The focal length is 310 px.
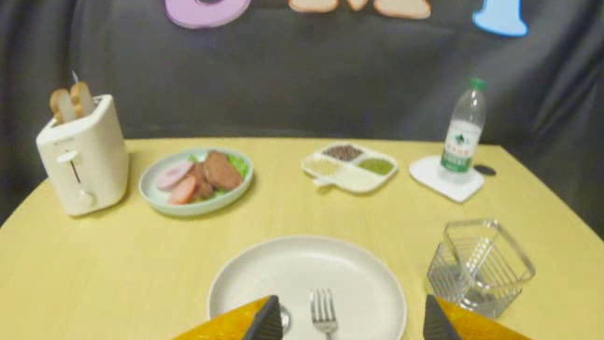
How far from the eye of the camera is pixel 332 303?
0.30 m

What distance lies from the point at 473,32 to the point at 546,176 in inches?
26.08

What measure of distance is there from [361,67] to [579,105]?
30.38 inches

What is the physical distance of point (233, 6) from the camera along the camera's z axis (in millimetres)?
674

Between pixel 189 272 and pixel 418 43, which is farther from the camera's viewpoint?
pixel 418 43

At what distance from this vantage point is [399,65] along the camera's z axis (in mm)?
757

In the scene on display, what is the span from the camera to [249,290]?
310 mm

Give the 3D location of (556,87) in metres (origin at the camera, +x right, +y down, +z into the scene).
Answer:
(0.786, -0.329, 0.692)

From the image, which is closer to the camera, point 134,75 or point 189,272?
point 189,272

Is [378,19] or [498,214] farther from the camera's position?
[378,19]

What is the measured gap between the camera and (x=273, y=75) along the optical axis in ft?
2.58

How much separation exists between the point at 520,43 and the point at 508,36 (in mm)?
49

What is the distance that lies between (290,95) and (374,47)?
270 mm

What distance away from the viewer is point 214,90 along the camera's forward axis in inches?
31.79

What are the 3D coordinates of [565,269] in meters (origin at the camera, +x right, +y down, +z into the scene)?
(0.390, 0.172, 0.311)

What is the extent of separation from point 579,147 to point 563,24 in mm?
507

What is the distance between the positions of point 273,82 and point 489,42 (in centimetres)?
62.7

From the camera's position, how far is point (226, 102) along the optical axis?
0.83 meters

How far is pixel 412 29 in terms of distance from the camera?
0.70m

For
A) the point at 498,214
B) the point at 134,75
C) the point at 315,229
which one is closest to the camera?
the point at 315,229

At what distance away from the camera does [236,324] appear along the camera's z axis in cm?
11.0

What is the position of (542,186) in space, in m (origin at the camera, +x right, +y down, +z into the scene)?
(0.576, 0.037, 0.574)

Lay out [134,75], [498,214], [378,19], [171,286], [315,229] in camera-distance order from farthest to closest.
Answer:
[134,75] > [378,19] > [498,214] > [315,229] > [171,286]
